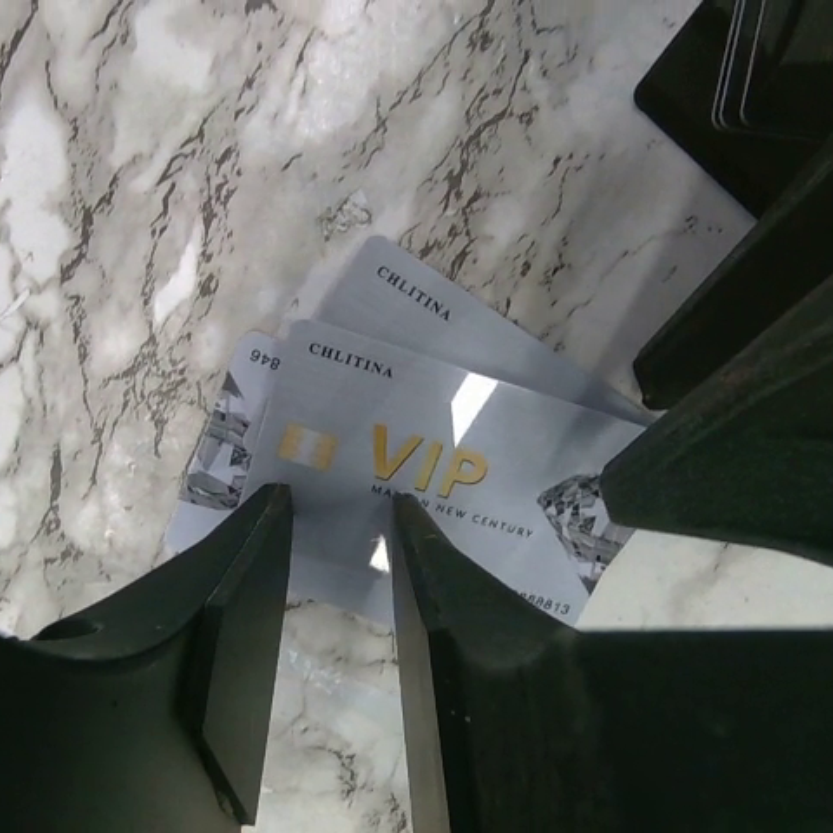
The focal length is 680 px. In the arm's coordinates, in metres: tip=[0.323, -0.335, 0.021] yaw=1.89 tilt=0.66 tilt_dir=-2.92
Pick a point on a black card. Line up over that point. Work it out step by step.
Black card: at (767, 68)
Where the gripper would land: (334, 503)
Error right in the image ≈ 0.088 m
Error up in the image ≈ 0.090 m
Image right, in the arm's axes = (cos(yaw), sin(yaw)) = (cos(1.89), sin(1.89)) = (-0.314, 0.949)
Image up, in the arm's axes = (-sin(yaw), cos(yaw)) = (-0.949, -0.314)
Move = error right · image right + error up · image up = 0.088 · (-0.314, 0.949) + 0.090 · (-0.949, -0.314) = (-0.113, 0.055) m
New position = tip + move = (0.323, -0.335) + (-0.113, 0.055) = (0.210, -0.280) m
Length of the move = √((-0.113)² + 0.055²) = 0.126 m
Lined up before the move (within 0.02 m)? 0.126 ≥ 0.02, so no
